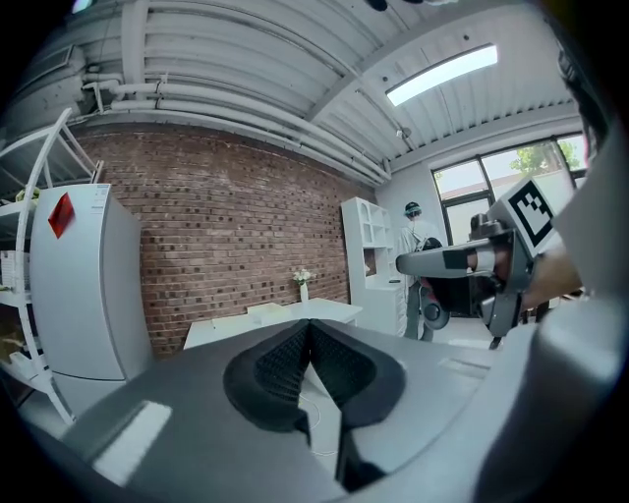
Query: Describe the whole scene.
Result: A fisheye view shows a room with a brick wall, a ceiling with exposed pipes and a lit panel. A refrigerator and a metal shelf stand on the left, a white table with a vase of flowers is by the wall, and a person stands near a white cabinet and windows on the right. Dark gripper fingers are in the foreground.
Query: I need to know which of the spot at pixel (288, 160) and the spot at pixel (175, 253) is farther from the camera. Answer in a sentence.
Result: The spot at pixel (288, 160) is further.
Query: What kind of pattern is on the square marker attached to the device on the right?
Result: A blocky black and white pattern
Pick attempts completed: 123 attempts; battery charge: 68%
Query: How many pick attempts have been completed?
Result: 123 attempts
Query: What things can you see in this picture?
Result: A refrigerator, a shelf rack, a white table, a vase of flowers, a white cabinet, a person, windows, a ceiling light and robot gripper parts.
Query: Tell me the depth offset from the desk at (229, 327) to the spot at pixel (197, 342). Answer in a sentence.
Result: Depth difference is -0.233 m.
